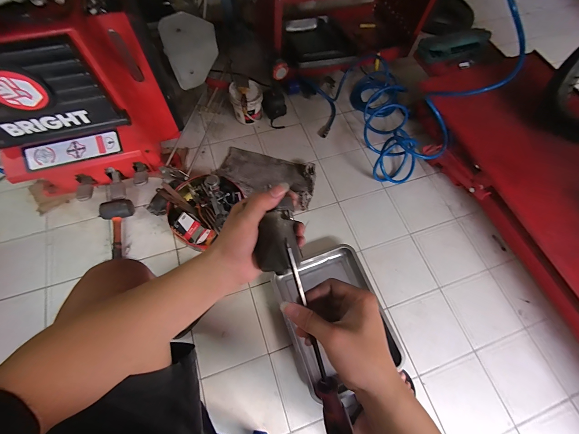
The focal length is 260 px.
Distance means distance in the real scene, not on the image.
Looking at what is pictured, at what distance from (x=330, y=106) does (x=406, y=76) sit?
407 mm

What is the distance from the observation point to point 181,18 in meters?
0.726

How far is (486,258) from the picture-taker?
920 millimetres

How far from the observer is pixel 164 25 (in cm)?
70.6

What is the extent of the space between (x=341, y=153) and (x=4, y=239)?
1.220 m

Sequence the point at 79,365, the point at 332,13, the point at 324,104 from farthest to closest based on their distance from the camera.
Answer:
the point at 332,13 → the point at 324,104 → the point at 79,365

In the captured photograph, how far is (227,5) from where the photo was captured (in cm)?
118.3

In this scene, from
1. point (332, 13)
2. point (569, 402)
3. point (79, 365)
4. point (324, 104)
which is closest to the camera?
point (79, 365)

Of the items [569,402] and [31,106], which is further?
[569,402]

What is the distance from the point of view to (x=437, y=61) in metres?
1.104

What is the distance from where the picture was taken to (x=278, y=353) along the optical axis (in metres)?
0.770

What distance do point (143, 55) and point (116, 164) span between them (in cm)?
38.1

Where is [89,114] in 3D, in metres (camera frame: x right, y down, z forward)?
(-0.515, -0.265, 0.661)

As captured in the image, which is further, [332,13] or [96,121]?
[332,13]

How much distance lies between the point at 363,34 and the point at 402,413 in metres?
1.580

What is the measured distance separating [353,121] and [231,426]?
1172mm

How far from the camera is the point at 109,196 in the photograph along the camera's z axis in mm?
903

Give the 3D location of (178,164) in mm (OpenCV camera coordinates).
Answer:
(-427, -203, 995)

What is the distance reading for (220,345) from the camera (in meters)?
0.769

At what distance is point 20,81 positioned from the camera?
0.545m

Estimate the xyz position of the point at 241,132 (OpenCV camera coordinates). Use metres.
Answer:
(-0.198, -0.349, 1.069)

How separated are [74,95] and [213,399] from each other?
2.819 ft

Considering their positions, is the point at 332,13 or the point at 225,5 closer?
the point at 225,5
